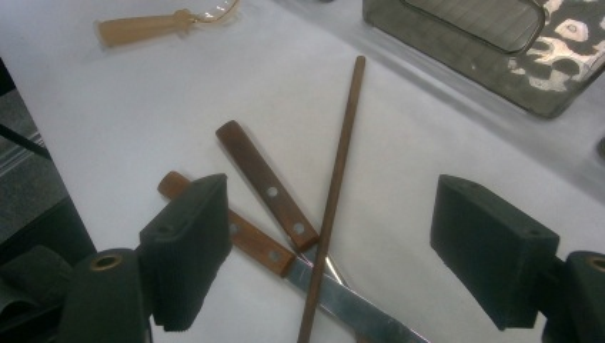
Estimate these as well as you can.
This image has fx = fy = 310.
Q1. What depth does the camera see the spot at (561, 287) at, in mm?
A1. 61 mm

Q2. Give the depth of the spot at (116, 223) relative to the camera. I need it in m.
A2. 0.194 m

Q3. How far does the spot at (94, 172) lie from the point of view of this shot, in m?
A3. 0.214 m

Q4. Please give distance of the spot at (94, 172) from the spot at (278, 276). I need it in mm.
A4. 151 mm

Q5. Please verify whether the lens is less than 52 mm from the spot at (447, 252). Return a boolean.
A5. false

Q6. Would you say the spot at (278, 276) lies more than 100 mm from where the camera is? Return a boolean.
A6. true

